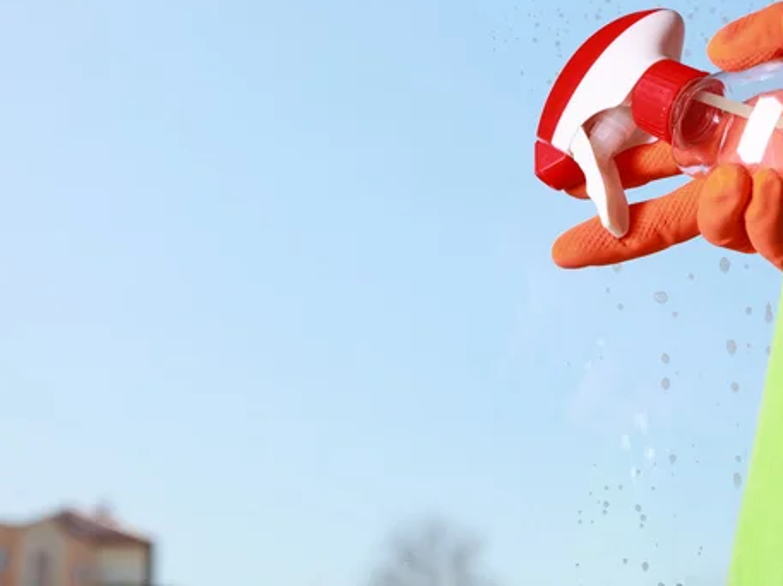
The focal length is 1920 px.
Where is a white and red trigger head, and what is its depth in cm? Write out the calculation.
Position in the image: (595, 96)
Edge pixels: (567, 187), (643, 11)
Size in the image = sqrt((643 - 567)**2 + (187 - 11)**2) = 192 px
Actual size ~ 9.2 cm
Depth = focal length * actual size / size in the image = 1920 * 9.2 / 192 = 92.0 cm
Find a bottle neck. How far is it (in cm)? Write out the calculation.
Position in the image: (662, 96)
Edge pixels: (645, 131), (677, 62)
Size in the image = sqrt((677 - 645)**2 + (131 - 62)**2) = 76 px
Actual size ~ 3.5 cm
Depth = focal length * actual size / size in the image = 1920 * 3.5 / 76 = 88.4 cm
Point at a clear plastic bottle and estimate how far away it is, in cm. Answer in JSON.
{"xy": [761, 108], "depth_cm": 84.6}
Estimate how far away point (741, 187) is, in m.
0.804
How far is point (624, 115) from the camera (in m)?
0.923
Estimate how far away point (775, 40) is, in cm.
89.1
